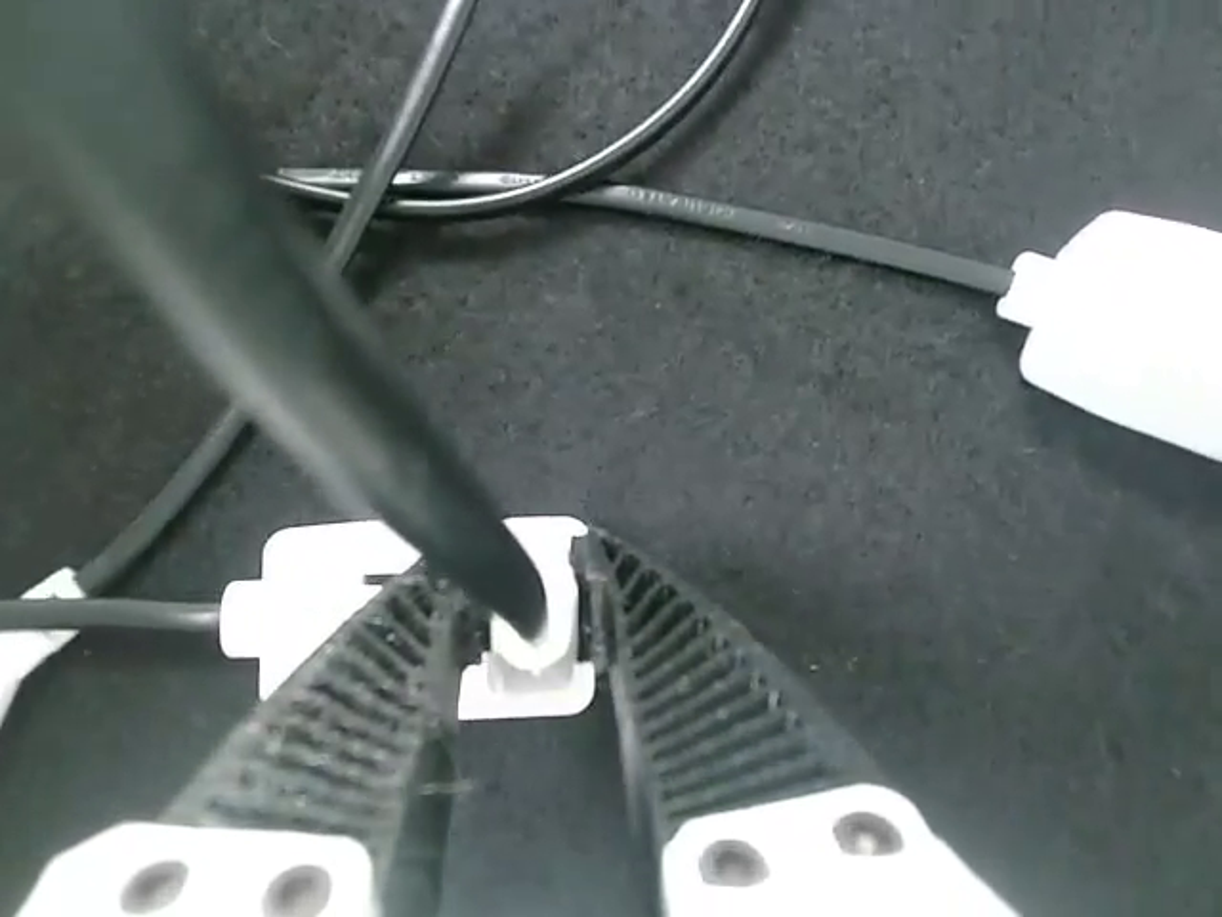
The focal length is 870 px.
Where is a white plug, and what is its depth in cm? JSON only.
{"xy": [1121, 314], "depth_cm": 13.6}
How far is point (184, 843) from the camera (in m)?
0.075
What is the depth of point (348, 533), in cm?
13.8
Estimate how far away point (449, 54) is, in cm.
14.4
